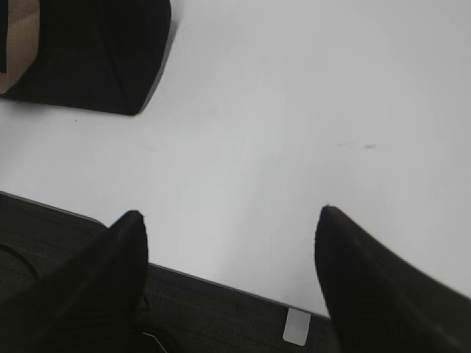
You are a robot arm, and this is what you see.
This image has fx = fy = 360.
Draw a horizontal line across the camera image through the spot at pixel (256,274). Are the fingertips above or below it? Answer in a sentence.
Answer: The fingertips appear above the spot at pixel (256,274) in the camera image.
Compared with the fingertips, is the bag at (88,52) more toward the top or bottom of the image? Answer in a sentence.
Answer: The bag at (88,52) is closer to the top edge than the fingertips.
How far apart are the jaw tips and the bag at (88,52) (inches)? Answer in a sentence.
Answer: Distance is 10.8 inches.
